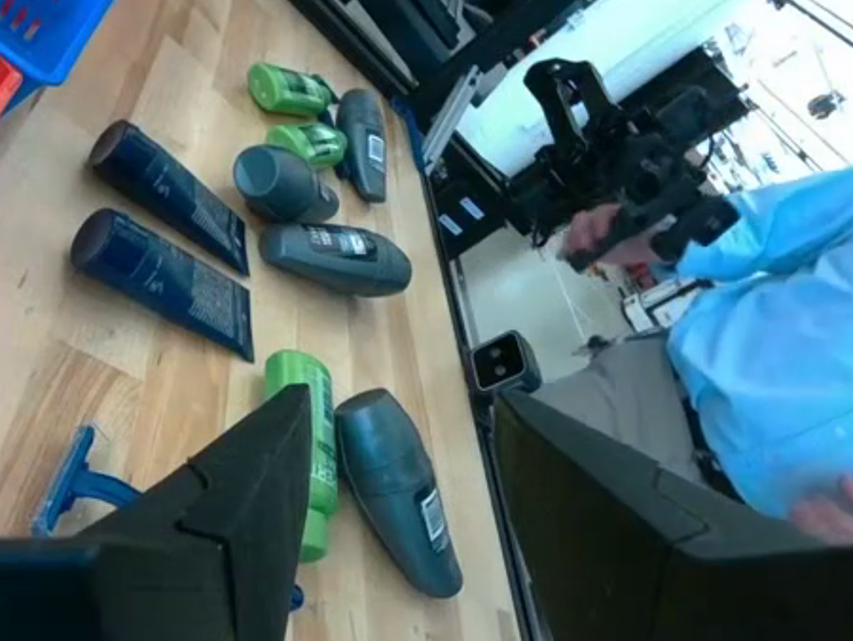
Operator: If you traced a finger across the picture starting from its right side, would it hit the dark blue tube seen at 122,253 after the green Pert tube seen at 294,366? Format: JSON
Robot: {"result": "yes"}
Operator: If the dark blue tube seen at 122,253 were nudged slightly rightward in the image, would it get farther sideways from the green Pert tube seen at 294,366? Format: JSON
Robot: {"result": "no"}
